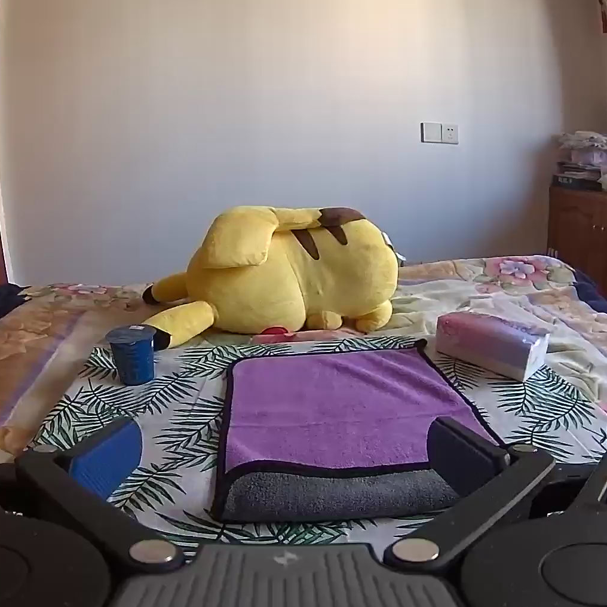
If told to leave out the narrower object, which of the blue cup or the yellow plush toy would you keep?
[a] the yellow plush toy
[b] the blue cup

a

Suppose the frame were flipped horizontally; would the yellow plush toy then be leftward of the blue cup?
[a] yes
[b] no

a

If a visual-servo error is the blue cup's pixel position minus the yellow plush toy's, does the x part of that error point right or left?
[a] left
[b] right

a

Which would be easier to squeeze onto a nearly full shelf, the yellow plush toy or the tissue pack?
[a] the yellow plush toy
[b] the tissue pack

b

